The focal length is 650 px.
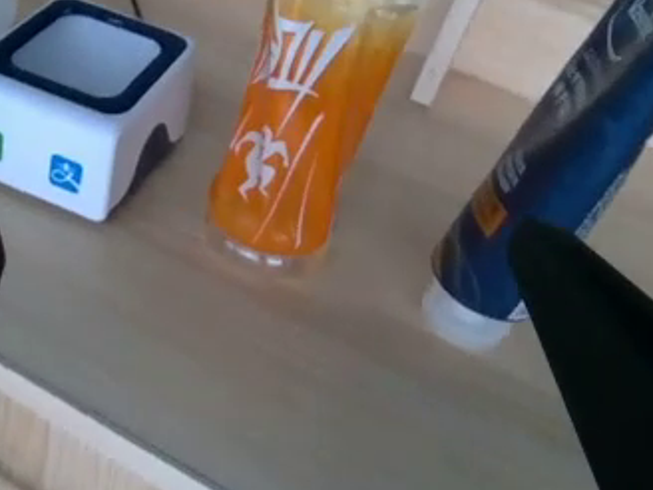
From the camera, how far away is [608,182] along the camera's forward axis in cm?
27.5

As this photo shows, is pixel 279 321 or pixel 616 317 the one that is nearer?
pixel 616 317

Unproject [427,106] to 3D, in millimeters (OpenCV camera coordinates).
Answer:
(78, -112, 555)

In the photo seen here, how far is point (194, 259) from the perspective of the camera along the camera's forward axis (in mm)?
335

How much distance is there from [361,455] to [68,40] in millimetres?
265

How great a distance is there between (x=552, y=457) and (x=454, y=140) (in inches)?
10.89

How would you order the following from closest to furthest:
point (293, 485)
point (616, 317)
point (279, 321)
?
point (616, 317)
point (293, 485)
point (279, 321)

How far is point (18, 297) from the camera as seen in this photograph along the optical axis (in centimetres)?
27.9

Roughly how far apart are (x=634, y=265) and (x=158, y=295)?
0.321m

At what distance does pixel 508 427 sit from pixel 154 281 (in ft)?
0.596

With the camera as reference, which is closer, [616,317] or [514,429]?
[616,317]

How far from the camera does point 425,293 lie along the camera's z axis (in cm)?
37.5

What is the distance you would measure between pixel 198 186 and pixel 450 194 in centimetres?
18.0

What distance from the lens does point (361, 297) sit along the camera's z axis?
0.356m

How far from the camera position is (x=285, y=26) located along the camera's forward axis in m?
0.267

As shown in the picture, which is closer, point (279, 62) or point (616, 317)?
point (616, 317)

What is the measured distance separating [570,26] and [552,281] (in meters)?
0.515

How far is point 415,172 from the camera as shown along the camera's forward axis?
475 millimetres

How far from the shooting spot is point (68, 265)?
0.304 metres

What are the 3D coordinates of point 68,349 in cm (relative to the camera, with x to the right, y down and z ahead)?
(-11.2, 4.6, 26.8)

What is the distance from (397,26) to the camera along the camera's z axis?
270mm

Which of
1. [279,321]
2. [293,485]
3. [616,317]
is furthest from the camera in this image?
[279,321]

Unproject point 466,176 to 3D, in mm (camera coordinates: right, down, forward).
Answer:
(97, -49, 492)
